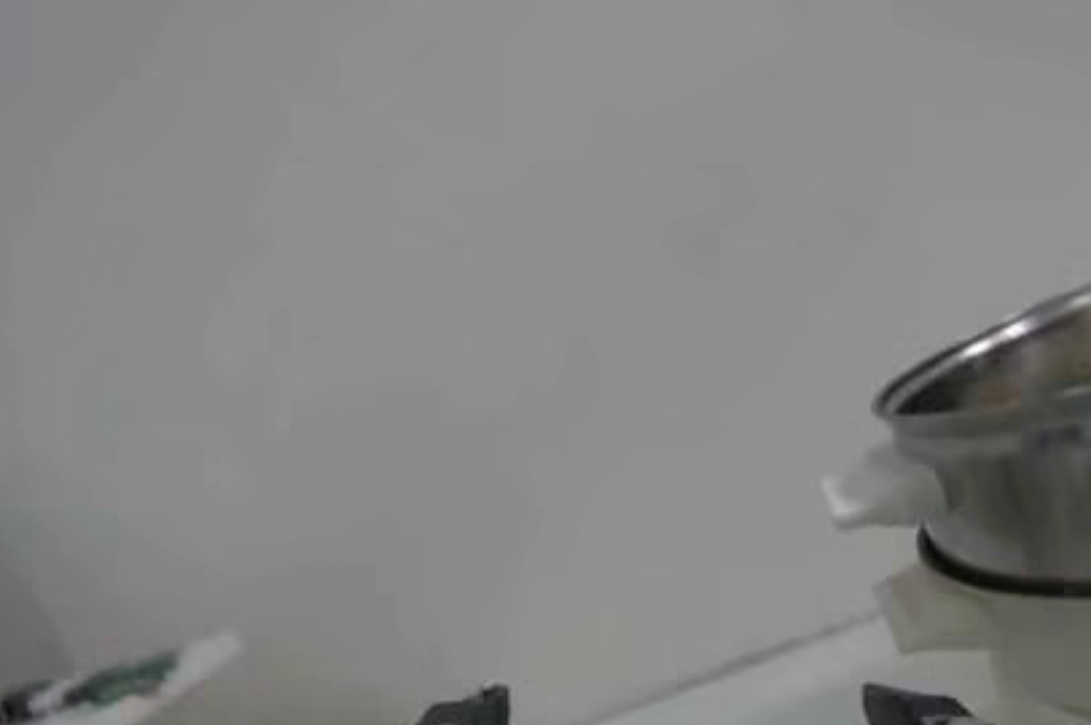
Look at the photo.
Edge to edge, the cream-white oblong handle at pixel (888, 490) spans 1.7 inches.
